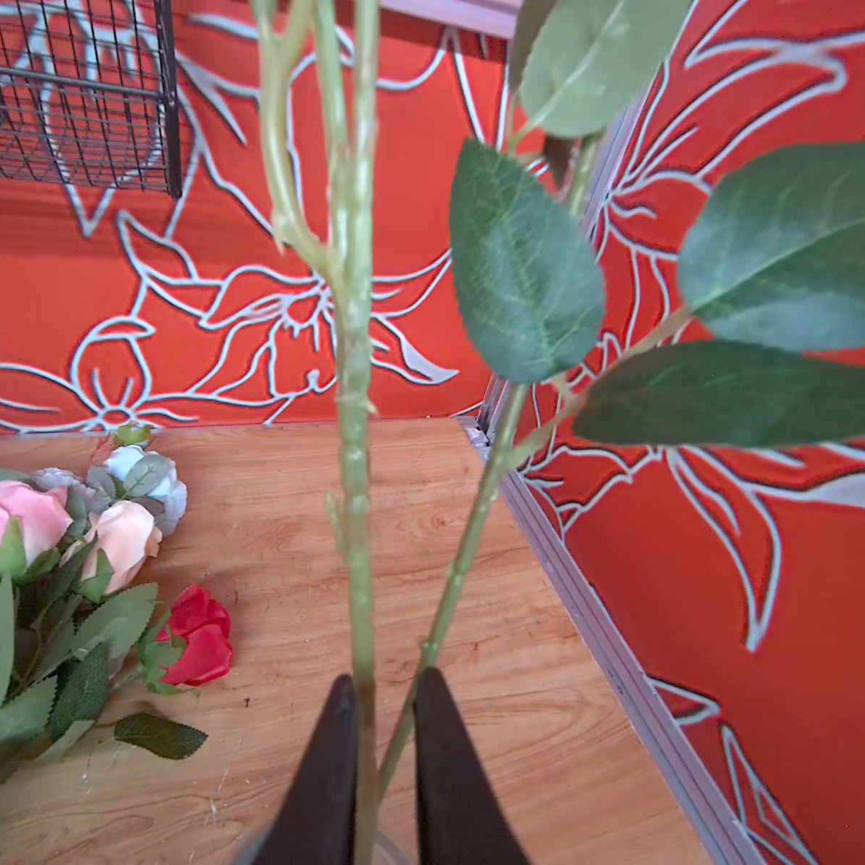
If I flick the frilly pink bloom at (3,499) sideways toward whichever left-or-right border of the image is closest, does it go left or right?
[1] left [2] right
1
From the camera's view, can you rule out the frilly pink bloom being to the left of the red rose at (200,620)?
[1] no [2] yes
1
